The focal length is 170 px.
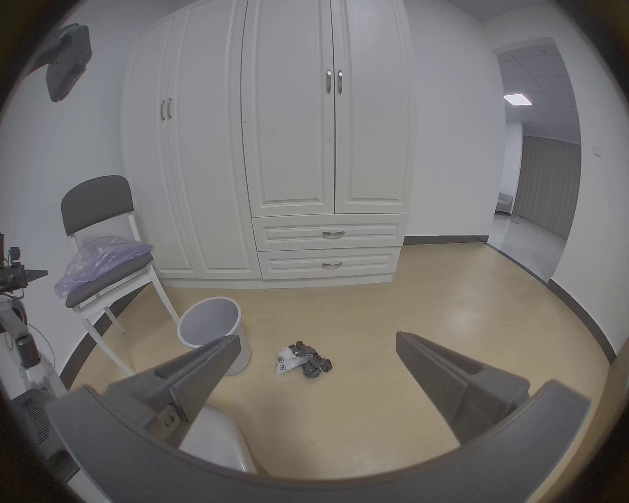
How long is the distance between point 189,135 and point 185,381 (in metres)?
0.958

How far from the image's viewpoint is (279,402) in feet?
1.471

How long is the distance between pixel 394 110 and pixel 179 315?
1509 mm

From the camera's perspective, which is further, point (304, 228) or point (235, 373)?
point (304, 228)

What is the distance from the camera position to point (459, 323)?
68.5 centimetres

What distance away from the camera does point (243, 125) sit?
23.34 inches

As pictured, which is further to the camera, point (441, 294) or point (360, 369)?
point (441, 294)

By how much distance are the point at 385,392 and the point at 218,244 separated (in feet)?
3.319

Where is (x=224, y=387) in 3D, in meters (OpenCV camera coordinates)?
(-0.330, 0.499, 0.474)

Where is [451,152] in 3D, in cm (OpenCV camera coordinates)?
(121.3, -88.3, 111.5)

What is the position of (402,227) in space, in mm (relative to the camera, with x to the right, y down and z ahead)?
(467, -131, 844)

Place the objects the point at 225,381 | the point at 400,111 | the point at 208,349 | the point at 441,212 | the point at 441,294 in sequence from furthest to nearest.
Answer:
the point at 441,212, the point at 441,294, the point at 400,111, the point at 225,381, the point at 208,349

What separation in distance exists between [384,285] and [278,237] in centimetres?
70.1

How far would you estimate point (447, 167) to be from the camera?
3.881 ft

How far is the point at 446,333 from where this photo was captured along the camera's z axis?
25.59 inches

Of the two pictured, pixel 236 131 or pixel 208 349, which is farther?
pixel 236 131

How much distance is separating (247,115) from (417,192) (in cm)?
138.9

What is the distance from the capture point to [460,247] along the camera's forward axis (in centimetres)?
147.3

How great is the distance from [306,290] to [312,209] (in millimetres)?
477

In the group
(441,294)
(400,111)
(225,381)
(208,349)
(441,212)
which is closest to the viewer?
(208,349)

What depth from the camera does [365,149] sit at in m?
0.671

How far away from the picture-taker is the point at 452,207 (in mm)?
1355

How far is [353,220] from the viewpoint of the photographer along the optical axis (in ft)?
2.692
